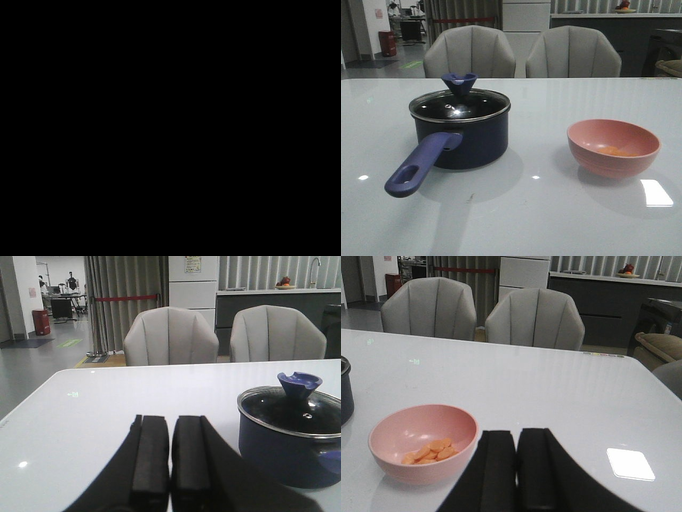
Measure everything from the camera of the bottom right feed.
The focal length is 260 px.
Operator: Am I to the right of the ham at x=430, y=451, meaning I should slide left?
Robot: Yes
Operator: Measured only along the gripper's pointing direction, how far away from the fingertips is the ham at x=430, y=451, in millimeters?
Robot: Close to 209 millimeters.
